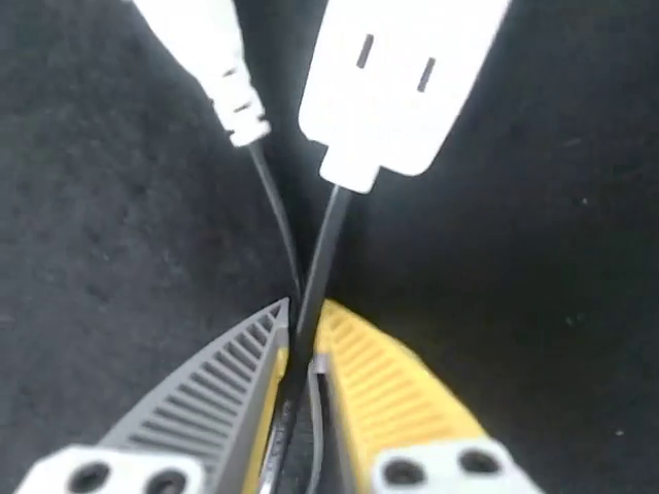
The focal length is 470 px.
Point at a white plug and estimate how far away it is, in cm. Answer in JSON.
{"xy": [396, 64], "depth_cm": 9.9}
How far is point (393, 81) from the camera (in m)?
0.100
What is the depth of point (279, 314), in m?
0.120
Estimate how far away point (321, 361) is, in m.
0.114
